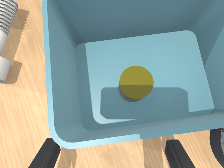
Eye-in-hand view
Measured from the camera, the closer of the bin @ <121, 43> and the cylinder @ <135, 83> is the cylinder.
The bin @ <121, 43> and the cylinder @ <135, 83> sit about 0.054 m from each other.
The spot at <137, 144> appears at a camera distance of 0.142 m.
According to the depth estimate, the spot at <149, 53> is 0.155 m from the camera.
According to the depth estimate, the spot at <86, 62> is 0.154 m from the camera.
